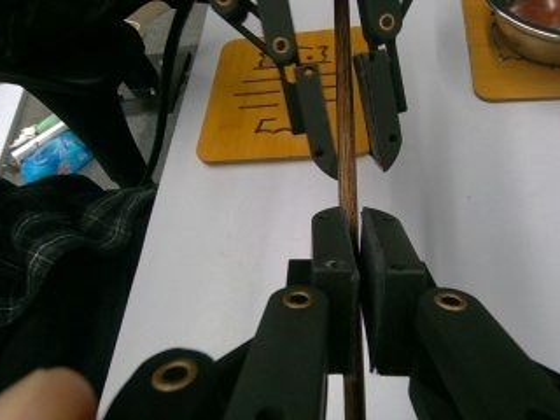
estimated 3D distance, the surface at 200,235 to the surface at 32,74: 9.4 inches.
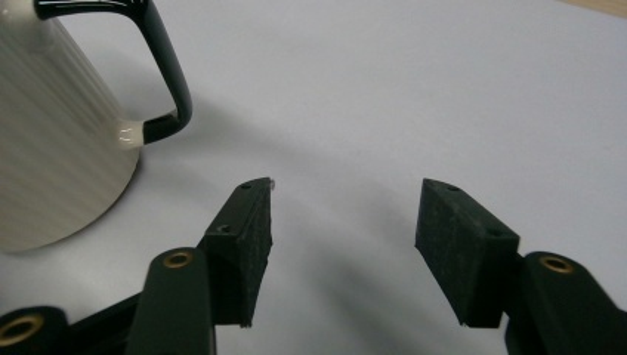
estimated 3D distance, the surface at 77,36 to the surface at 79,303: 7.2 inches.
